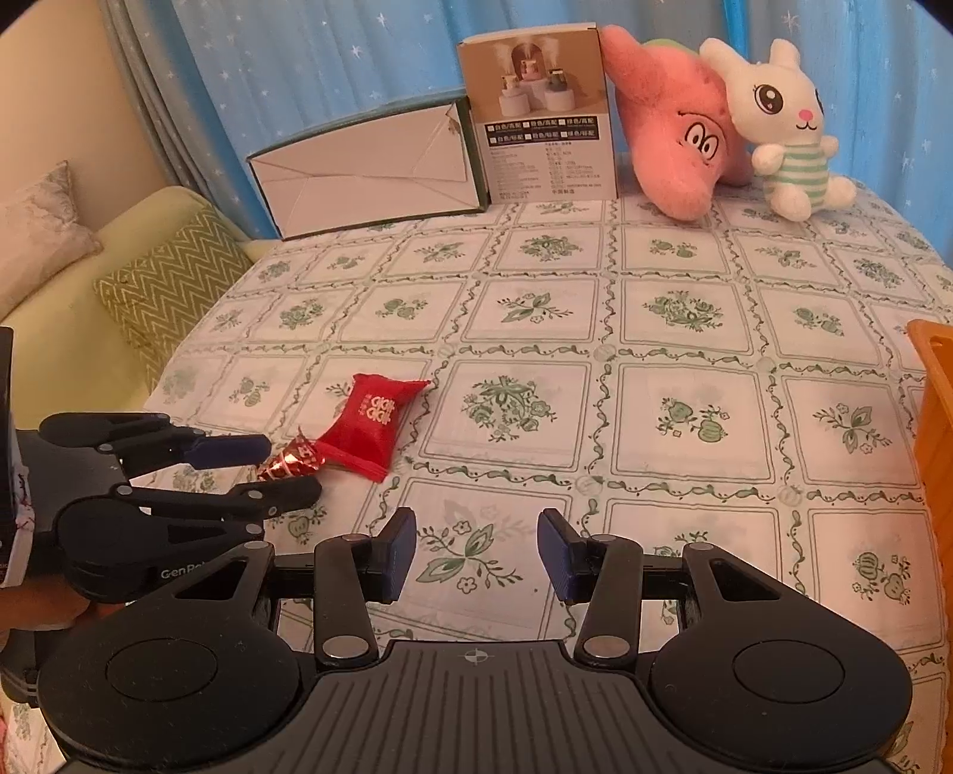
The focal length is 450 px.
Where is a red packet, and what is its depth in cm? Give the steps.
Position in the image: (362, 439)
Edges: (345, 466), (386, 378)
Apparent span = sqrt((386 - 345)^2 + (466 - 378)^2) = 97 px
Physical span: about 5.5 cm
Depth = focal length * physical span / apparent span = 450 * 5.5 / 97 = 25.5 cm
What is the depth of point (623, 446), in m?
0.21
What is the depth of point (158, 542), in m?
0.13
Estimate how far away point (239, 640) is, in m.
0.05
